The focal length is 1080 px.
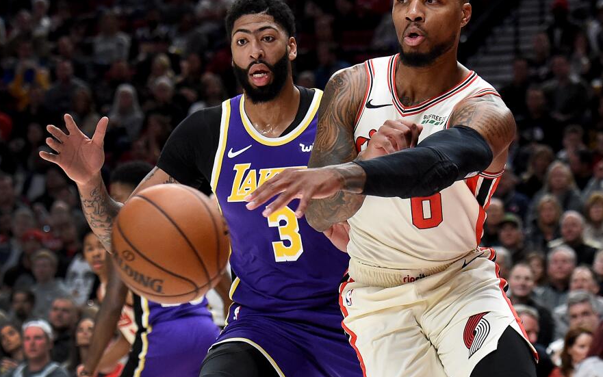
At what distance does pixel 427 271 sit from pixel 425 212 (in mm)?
233

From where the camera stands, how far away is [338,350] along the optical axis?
14.3 feet

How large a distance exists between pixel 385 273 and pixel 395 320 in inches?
6.8

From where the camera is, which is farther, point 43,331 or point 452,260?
point 43,331

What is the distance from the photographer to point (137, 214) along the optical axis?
4.13m

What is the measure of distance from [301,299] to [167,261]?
69cm

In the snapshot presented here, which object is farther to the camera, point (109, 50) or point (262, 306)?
point (109, 50)

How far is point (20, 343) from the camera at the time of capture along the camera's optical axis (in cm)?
944

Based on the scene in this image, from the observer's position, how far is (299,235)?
4466 millimetres

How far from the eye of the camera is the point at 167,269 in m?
4.03

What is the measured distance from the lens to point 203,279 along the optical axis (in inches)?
162

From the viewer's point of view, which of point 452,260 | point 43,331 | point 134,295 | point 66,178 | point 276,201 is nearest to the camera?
point 276,201

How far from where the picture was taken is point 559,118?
11.1 meters

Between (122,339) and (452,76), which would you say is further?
(122,339)

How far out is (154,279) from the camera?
13.3 feet

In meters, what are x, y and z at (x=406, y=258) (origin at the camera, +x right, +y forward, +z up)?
(0.37, 3.83, -0.25)

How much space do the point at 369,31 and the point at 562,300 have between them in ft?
19.8

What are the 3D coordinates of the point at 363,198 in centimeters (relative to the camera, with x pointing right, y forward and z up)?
(22, 385, -4)

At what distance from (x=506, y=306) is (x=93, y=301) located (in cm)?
698

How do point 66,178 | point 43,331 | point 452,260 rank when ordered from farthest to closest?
point 66,178
point 43,331
point 452,260

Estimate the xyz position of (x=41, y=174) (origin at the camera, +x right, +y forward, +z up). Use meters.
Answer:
(-3.21, 13.36, 0.18)

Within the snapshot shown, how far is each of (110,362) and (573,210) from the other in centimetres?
489

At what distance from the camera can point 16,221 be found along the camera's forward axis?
39.5 ft
